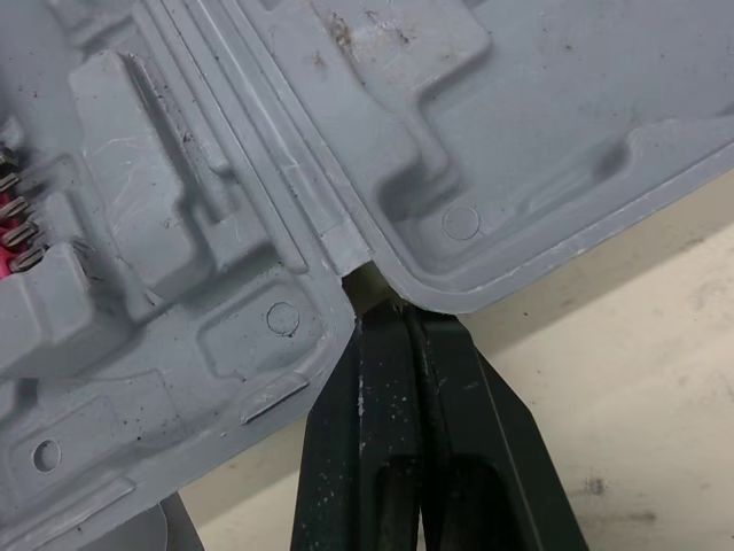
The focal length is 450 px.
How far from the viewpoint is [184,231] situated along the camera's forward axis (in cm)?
9.9

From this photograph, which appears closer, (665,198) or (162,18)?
(665,198)

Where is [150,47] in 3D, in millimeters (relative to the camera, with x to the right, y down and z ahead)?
(-52, -56, 107)

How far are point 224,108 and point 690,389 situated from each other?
0.383 ft

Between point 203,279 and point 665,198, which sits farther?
point 203,279

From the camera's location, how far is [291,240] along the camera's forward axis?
9.1cm

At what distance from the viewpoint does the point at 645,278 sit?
96 mm

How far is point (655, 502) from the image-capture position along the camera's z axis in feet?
0.299

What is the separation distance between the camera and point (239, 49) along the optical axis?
0.329 feet

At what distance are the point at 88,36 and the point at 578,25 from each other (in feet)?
0.401

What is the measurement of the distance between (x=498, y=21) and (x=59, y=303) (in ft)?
0.383

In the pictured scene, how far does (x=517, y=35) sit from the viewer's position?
9.9cm

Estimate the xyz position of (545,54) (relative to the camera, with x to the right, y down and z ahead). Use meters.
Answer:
(0.039, -0.049, 0.098)

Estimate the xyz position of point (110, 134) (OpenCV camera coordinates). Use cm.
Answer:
(-6.1, -3.4, 10.6)

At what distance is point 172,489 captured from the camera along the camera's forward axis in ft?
0.299

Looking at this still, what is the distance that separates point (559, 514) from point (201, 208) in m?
0.091

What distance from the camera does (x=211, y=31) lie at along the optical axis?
0.335 ft

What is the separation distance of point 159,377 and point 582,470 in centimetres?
9.7

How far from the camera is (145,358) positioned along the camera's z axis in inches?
4.20

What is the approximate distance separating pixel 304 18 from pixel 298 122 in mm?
27
